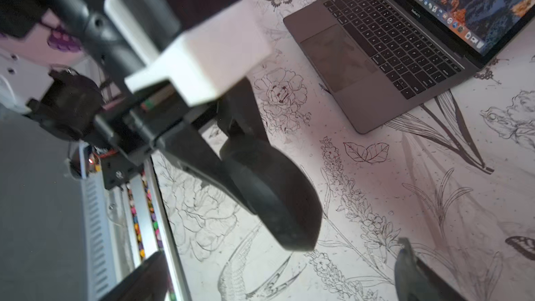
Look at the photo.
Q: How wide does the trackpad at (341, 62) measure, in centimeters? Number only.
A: 8.8
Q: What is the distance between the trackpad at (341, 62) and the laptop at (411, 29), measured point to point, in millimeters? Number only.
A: 140
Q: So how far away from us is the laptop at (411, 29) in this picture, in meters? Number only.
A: 0.419
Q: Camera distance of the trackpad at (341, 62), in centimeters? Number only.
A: 42.1
